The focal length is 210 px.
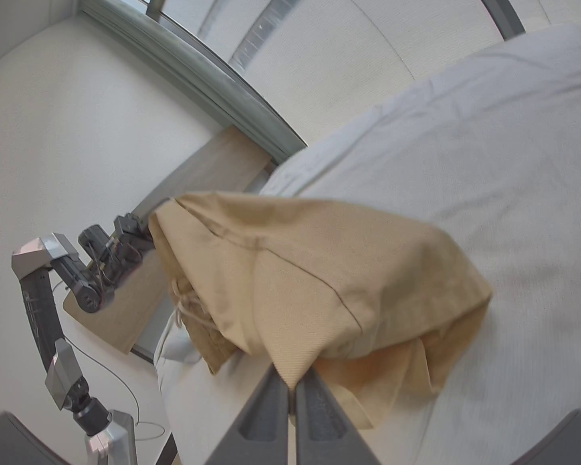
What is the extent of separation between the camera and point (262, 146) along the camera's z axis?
56.60 inches

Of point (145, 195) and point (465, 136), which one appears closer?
point (465, 136)

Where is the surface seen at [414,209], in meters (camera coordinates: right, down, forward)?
(0.177, -0.036, 0.272)

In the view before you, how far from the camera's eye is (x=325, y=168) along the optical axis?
69.9 centimetres

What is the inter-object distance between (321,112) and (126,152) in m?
1.21

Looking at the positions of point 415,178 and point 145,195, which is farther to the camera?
point 145,195

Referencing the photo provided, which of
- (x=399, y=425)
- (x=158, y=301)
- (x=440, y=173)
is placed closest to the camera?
(x=399, y=425)

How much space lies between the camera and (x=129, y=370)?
726mm

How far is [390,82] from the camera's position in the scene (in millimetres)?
883

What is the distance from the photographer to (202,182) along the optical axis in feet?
3.80

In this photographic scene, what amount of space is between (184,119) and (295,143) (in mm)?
787

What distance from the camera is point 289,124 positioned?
1.38 m

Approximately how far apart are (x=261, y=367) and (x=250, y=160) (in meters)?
1.33

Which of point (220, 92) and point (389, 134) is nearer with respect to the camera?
point (389, 134)

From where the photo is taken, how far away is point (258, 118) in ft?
4.11

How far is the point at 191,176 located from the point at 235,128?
0.52m

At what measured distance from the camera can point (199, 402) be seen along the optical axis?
12.16 inches

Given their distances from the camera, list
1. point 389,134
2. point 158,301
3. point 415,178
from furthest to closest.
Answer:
point 158,301
point 389,134
point 415,178

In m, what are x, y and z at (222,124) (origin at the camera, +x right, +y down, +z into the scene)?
(-0.503, -0.805, 1.419)

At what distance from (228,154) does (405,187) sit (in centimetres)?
123.0

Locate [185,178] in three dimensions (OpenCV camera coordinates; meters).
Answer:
(-0.600, -0.317, 1.105)

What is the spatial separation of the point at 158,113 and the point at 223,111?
445 mm

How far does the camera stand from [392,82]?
2.885 feet
